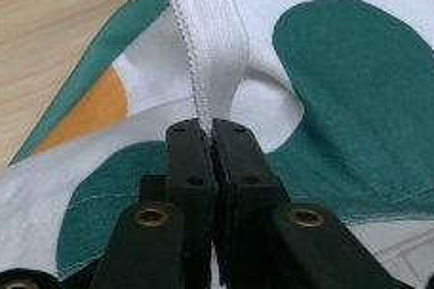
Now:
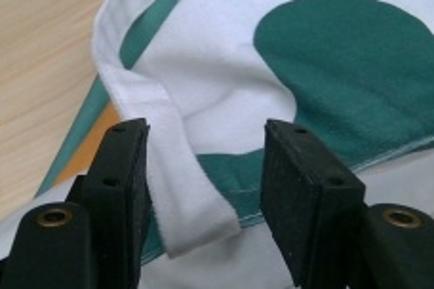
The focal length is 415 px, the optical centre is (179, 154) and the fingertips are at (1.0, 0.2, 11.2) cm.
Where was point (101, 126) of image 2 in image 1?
[86, 102]
